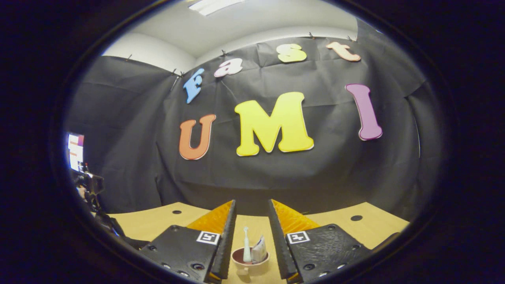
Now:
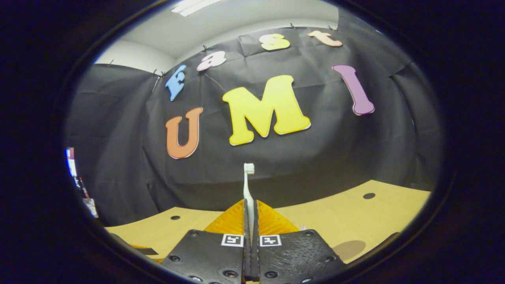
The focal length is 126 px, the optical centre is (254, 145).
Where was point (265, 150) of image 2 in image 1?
[268, 164]
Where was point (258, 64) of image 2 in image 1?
[273, 77]
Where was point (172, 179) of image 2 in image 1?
[179, 177]
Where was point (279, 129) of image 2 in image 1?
[283, 146]
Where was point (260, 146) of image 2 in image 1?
[263, 160]
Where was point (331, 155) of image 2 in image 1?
[328, 176]
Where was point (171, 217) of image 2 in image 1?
[172, 211]
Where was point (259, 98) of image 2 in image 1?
[269, 114]
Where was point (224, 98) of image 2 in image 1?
[236, 110]
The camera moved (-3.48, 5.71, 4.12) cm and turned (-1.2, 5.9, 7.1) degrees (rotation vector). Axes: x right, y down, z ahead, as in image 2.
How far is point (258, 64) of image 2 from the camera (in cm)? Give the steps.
Same point in image 1: (273, 77)
Lens distortion: too large to triangulate
Estimated depth ≈ 58.5 cm
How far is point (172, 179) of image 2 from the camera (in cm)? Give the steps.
Same point in image 1: (179, 177)
Lens distortion: too large to triangulate
Estimated depth ≈ 60.1 cm
